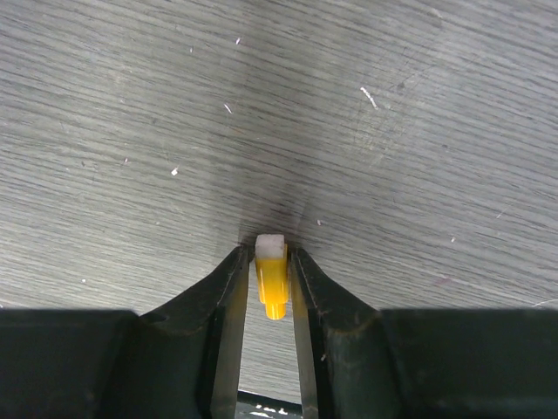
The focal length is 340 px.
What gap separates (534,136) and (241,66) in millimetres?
105

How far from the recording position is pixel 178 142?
0.127 metres

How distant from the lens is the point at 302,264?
11.9cm

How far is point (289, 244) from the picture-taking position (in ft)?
0.485

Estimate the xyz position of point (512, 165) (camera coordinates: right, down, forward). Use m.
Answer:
(0.088, -0.018, 0.125)

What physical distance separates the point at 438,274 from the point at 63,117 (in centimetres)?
16.6

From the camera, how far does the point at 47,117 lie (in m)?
0.125

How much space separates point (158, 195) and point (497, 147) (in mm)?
130

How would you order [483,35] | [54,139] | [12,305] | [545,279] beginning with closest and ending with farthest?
1. [483,35]
2. [54,139]
3. [545,279]
4. [12,305]

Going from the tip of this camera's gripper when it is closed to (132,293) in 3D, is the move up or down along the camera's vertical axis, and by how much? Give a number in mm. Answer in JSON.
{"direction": "down", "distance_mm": 21}

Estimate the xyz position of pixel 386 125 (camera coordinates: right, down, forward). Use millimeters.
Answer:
(40, -31, 120)

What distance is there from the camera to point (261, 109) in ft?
0.393

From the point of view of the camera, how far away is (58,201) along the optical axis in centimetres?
14.2

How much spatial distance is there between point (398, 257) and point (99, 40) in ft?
0.457

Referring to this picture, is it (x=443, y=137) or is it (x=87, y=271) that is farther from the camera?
(x=87, y=271)

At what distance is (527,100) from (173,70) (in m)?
0.120

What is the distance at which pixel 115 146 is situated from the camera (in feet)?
0.423

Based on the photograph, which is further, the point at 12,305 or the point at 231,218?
the point at 12,305

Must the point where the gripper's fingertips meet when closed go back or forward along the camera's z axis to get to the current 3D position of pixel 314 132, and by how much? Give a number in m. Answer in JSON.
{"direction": "back", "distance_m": 0.027}

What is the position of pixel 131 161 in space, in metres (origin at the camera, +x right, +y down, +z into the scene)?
(-0.055, -0.020, 0.132)

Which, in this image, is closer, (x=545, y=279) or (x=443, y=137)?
(x=443, y=137)

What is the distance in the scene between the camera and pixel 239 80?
0.378 feet

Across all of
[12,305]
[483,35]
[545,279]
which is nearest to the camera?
[483,35]

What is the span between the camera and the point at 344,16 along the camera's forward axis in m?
0.104

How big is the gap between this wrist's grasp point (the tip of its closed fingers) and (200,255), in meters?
0.031

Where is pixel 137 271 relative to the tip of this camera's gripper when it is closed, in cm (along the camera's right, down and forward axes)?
(-6.2, 0.9, 1.0)
